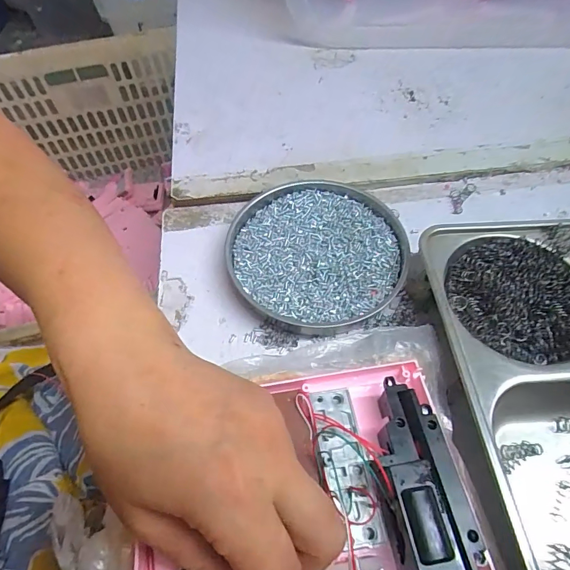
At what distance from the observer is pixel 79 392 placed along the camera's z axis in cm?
16.7

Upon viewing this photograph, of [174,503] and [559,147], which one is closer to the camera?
[174,503]

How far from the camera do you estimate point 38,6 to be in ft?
6.023

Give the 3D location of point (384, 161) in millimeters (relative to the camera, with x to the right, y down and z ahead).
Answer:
(94, -117, 378)

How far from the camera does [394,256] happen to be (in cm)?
30.9

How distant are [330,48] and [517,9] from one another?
0.809 ft

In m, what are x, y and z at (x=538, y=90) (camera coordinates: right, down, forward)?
(0.274, -0.210, 0.433)

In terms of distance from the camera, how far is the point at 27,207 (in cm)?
23.0

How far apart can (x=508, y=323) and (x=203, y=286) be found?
0.216 metres

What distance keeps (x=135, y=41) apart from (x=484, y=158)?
3.406 ft

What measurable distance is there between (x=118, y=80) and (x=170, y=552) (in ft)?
4.049

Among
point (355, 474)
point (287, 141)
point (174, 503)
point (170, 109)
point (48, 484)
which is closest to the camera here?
point (174, 503)

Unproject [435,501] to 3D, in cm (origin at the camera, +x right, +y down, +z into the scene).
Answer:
(6.6, 9.5, 17.7)

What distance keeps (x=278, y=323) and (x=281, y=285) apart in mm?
30

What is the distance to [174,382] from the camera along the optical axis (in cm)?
17.2

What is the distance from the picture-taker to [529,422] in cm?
24.4

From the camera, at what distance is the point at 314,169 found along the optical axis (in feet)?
1.231

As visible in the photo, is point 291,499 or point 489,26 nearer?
point 291,499

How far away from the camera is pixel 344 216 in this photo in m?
0.335

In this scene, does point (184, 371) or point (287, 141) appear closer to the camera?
point (184, 371)

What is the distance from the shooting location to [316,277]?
1.033 ft

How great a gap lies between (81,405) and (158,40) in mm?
1154

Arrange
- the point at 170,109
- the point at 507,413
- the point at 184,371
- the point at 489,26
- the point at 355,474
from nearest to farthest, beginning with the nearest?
the point at 184,371 < the point at 355,474 < the point at 507,413 < the point at 489,26 < the point at 170,109
